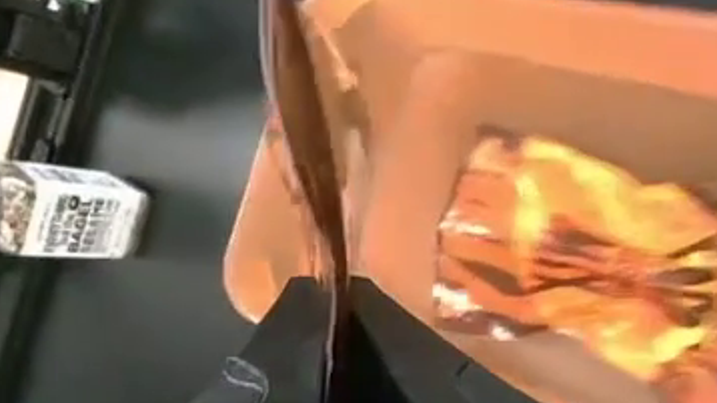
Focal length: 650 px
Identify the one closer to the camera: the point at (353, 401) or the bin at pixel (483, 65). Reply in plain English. Looking at the point at (353, 401) and the bin at pixel (483, 65), what sits nearer the lens is the point at (353, 401).
